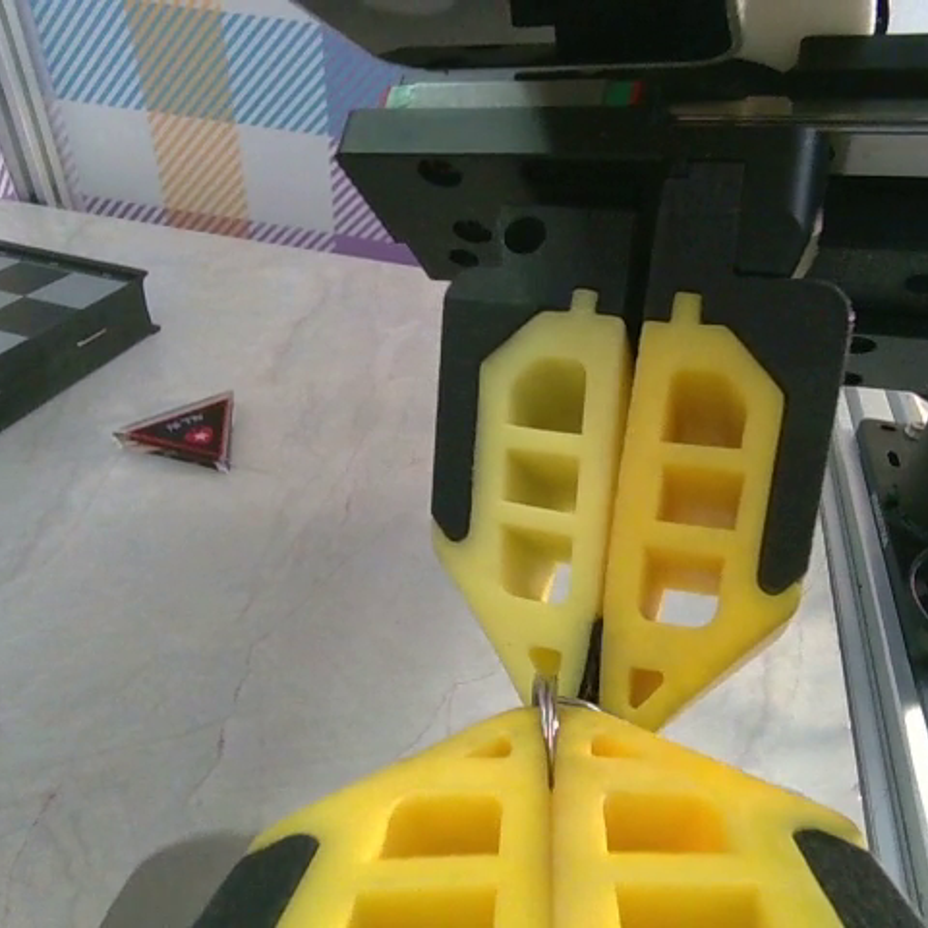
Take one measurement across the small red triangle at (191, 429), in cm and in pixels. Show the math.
True span: about 5.6 cm
Endpoints: (127, 425), (231, 432)
Span in pixels = sqrt((231 - 127)^2 + (432 - 425)^2) = 104 px
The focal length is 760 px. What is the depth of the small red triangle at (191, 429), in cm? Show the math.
Depth = focal length * true span / span in pixels = 760 * 5.6 / 104 = 40.9 cm
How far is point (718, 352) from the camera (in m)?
0.097
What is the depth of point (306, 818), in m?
0.067
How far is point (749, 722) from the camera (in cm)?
30.6
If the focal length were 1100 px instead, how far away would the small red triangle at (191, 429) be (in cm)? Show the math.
Depth = focal length * true span / span in pixels = 1100 * 5.6 / 104 = 59.2 cm
